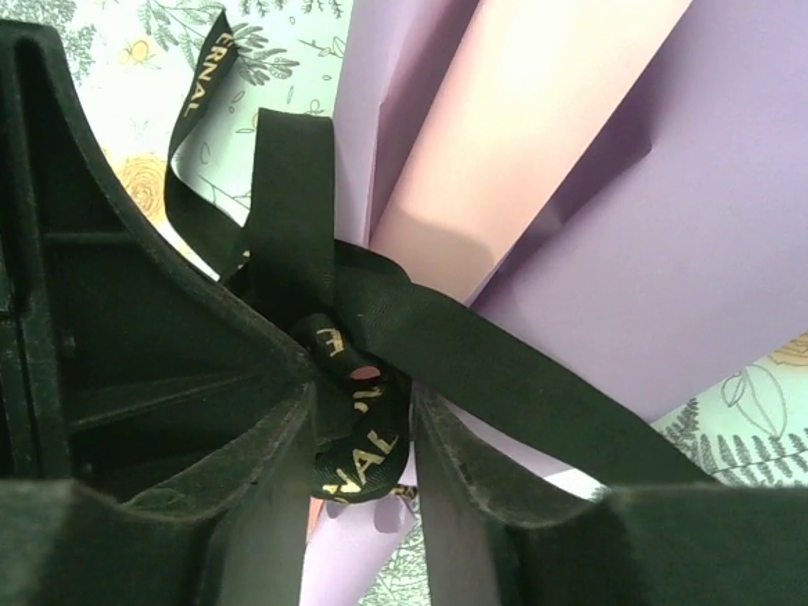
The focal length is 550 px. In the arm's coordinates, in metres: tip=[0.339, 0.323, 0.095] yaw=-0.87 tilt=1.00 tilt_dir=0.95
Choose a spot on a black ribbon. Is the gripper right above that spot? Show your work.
Black ribbon: at (377, 332)
Going straight down, the gripper lands at: (378, 399)
Error right in the image ~ 0.004 m
Error up in the image ~ 0.019 m
Image right, in the arm's axes = (cos(yaw), sin(yaw)) = (cos(-0.87), sin(-0.87)) = (0.645, -0.764)
Image up, in the arm's axes = (-sin(yaw), cos(yaw)) = (0.764, 0.645)
Move = error right * image right + error up * image up = 0.004 * (0.645, -0.764) + 0.019 * (0.764, 0.645) = (0.017, 0.009) m
New position = tip + move = (0.339, 0.323) + (0.017, 0.009) = (0.356, 0.332) m
Length of the move = sqrt(0.017**2 + 0.009**2) = 0.019 m
Lined up (within 0.02 m)? 0.019 < 0.02, so yes
